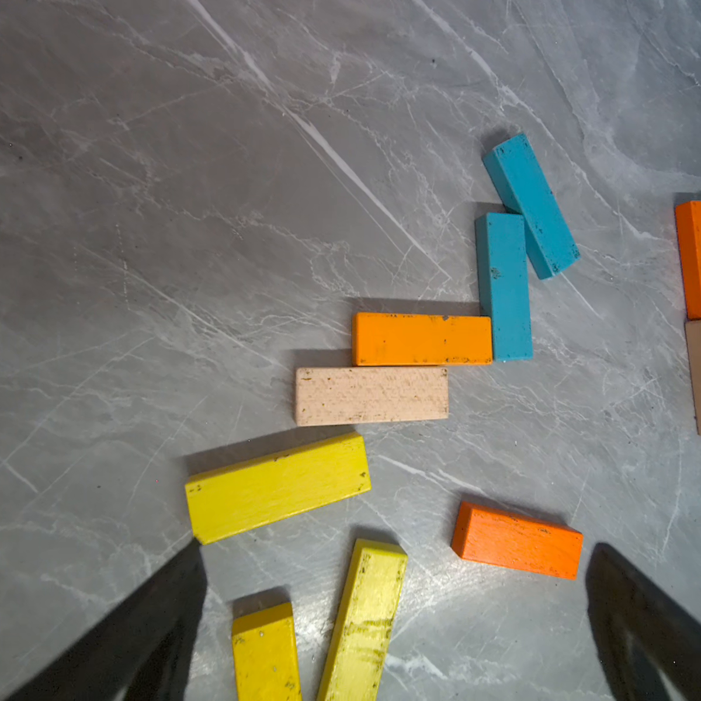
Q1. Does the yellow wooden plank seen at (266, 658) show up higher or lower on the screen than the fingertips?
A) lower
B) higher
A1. A

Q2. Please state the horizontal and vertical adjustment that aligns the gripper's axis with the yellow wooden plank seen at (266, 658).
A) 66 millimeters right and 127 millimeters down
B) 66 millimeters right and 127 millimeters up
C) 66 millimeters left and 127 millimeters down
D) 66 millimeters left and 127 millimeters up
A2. C

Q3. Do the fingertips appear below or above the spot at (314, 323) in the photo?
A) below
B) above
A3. A

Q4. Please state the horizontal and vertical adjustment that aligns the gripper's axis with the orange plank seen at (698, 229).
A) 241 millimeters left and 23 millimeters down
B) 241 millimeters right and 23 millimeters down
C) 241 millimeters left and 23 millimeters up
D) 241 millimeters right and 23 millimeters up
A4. D

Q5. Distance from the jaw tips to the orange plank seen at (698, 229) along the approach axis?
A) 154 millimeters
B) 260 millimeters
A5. B

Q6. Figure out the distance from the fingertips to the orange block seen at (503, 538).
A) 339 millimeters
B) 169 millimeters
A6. B

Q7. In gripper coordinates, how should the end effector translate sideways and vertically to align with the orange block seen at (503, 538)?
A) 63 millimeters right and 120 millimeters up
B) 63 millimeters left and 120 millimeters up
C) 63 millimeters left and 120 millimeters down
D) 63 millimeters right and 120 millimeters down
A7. D

